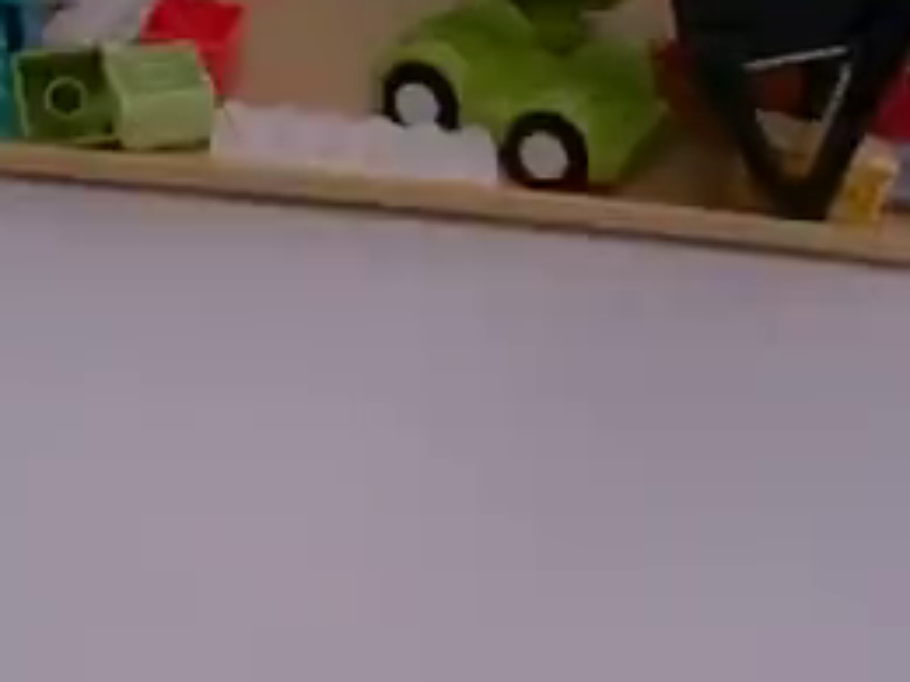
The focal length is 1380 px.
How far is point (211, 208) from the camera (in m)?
0.45
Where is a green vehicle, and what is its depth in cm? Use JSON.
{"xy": [512, 61], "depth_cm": 47.2}
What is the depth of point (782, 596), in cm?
35.3
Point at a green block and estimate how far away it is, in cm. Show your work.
Location: (162, 92)
Opposite edges: (157, 47), (164, 148)
Size in the image = sqrt((164 - 157)**2 + (148 - 47)**2) = 101 px
Physical size ~ 3.4 cm
Depth = focal length * physical size / size in the image = 1380 * 3.4 / 101 = 46.5 cm
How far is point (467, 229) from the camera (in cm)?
45.2
